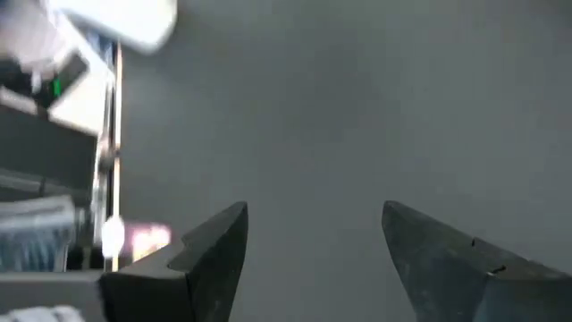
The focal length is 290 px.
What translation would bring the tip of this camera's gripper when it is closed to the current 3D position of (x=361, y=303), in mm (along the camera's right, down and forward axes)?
(40, 78, 86)

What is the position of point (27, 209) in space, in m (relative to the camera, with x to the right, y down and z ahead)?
(-1.069, 0.195, 1.173)

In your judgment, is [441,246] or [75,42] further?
[75,42]

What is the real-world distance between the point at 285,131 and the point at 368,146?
8.3cm

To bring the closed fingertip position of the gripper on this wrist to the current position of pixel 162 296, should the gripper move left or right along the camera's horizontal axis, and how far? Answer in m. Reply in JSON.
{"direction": "left", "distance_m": 0.032}

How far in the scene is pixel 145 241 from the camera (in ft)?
1.08

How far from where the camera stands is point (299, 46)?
0.29m

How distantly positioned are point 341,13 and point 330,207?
187 mm

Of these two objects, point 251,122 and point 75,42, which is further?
point 75,42

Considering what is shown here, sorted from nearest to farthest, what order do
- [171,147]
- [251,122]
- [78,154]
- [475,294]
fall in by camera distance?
[475,294] < [251,122] < [171,147] < [78,154]

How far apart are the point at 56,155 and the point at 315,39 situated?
2.39 meters

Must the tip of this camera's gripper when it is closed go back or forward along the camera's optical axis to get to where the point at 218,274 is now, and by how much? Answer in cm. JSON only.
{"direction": "back", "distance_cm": 3.6}

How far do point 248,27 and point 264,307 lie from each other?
1.014 ft

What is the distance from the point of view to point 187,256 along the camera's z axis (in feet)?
0.21

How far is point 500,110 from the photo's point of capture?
0.18 m

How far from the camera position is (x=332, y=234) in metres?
0.22

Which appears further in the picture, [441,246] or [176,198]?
[176,198]

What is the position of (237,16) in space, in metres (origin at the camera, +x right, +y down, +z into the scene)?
(-0.065, -0.188, 0.370)

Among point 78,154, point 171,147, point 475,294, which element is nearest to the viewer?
point 475,294

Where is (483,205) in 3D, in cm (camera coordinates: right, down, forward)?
(11.9, 2.6, 17.4)

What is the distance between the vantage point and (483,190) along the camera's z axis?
0.18 metres

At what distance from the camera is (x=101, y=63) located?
50.3cm

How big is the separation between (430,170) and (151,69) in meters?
0.44

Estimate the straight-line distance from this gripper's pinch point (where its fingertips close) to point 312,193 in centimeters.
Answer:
13.1

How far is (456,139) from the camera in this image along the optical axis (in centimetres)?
19.2

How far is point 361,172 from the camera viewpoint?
22.2 centimetres

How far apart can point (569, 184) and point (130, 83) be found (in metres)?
0.55
